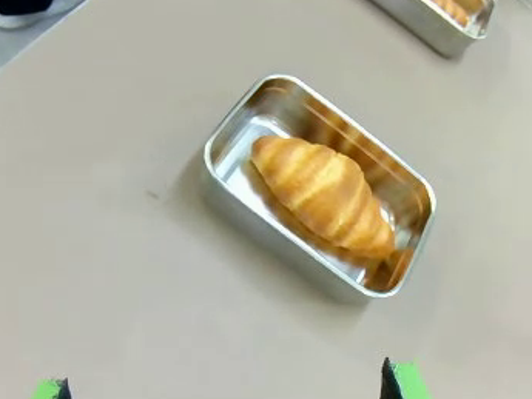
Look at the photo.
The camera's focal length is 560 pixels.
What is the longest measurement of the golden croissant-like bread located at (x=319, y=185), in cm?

Around 14.0 cm long.

